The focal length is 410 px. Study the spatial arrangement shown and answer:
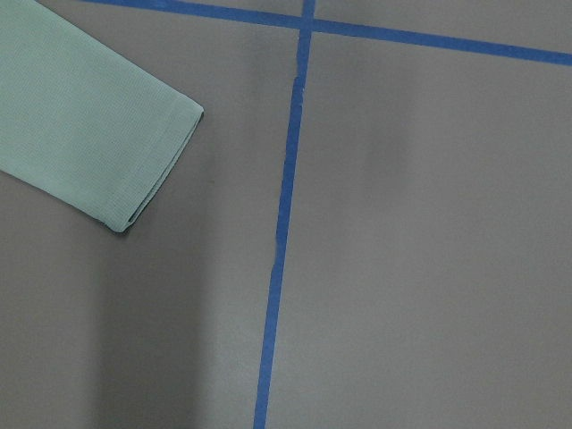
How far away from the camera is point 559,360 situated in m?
0.361

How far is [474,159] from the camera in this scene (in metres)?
0.353

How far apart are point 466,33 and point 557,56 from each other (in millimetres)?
82

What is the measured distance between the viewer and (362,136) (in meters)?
0.348

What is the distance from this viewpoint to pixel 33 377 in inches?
13.46

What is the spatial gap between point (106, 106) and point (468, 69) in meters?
0.304

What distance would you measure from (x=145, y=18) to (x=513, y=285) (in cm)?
38.4

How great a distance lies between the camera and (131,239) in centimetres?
34.3

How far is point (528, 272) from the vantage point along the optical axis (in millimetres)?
359

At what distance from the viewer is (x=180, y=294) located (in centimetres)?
34.6

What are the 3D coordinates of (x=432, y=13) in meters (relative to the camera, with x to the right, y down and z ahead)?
(0.122, -0.168, 0.347)

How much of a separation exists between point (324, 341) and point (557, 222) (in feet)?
0.743

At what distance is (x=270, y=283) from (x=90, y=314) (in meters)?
0.151

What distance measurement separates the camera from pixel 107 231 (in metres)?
0.342

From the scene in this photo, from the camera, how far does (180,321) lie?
13.62 inches

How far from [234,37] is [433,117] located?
17.9cm

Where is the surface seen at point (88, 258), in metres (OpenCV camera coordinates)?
(-0.164, 0.038, 0.341)

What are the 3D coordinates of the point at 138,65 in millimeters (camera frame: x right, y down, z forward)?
(-122, -121, 338)
